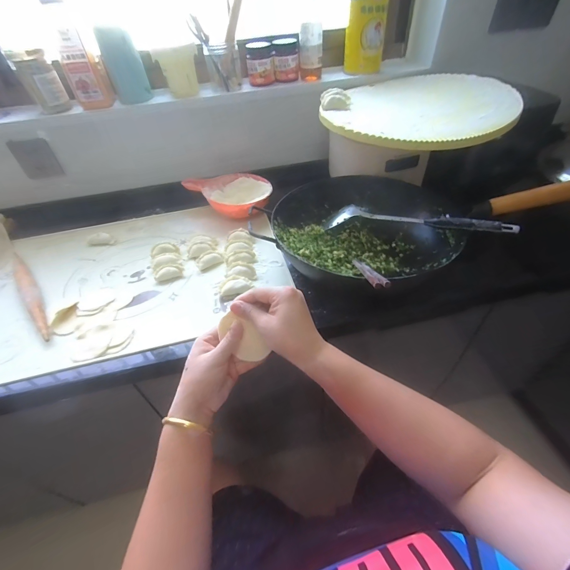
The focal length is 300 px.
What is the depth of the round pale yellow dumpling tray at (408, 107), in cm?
63.7
